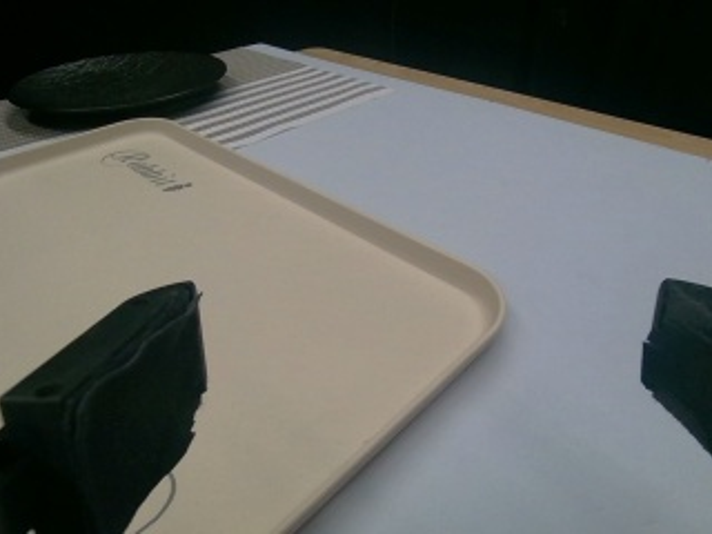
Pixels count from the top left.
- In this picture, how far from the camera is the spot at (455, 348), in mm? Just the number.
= 211
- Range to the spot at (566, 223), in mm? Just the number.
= 293
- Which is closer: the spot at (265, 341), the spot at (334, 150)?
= spot at (265, 341)
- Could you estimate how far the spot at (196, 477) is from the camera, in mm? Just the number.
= 170
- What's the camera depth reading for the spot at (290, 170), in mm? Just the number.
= 367
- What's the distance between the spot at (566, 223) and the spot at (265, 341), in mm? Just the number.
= 195
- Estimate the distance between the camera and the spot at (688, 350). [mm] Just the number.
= 75
